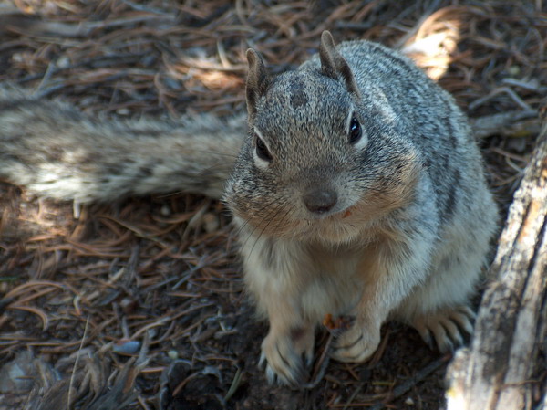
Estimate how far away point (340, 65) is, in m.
1.030
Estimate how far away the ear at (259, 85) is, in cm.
103.4
